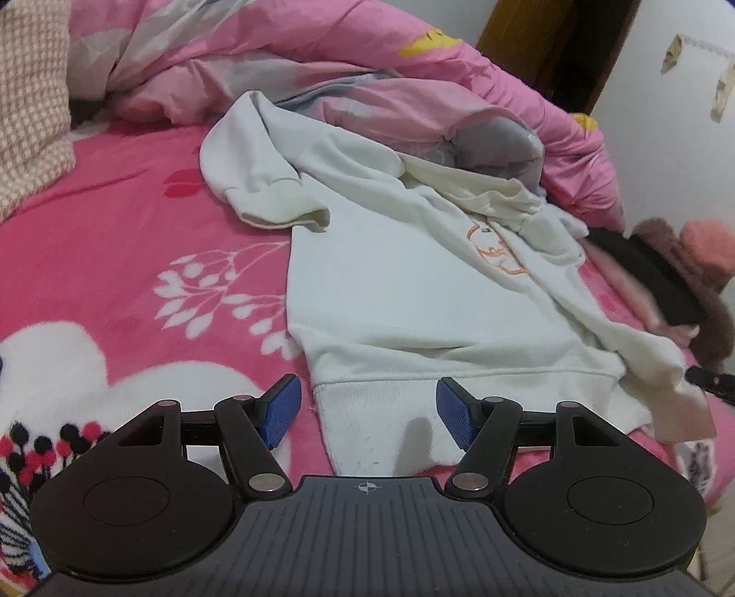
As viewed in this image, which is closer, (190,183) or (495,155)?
(190,183)

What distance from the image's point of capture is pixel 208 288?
203 mm

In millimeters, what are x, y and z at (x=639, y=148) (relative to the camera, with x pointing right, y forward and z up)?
(1409, 1242, 806)

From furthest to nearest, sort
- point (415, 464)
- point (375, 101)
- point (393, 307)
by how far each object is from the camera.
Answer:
point (375, 101) → point (393, 307) → point (415, 464)

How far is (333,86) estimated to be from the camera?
42.1 centimetres

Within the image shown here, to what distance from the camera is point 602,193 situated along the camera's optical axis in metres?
0.69

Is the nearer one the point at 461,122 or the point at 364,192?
the point at 364,192

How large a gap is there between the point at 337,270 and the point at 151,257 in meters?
0.14

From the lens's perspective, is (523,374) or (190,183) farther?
(190,183)

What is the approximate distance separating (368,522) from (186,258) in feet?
0.71

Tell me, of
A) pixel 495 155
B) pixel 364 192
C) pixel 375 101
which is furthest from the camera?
pixel 495 155

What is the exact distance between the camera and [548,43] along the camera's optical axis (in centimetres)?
184.0

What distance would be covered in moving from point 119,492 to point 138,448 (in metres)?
0.02

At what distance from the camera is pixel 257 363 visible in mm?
177

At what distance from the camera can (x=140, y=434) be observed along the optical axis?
0.240ft

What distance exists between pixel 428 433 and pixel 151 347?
0.15 meters

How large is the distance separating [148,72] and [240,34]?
0.13m

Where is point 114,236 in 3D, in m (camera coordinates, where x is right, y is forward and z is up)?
(-0.190, 0.203, 0.050)

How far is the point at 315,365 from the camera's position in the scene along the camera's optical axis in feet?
0.60

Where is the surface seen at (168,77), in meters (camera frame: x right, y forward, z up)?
(-0.256, 0.315, 0.289)

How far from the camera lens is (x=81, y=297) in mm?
154

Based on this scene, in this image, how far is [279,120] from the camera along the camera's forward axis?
14.86 inches

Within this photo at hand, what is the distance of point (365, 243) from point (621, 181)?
180.9cm
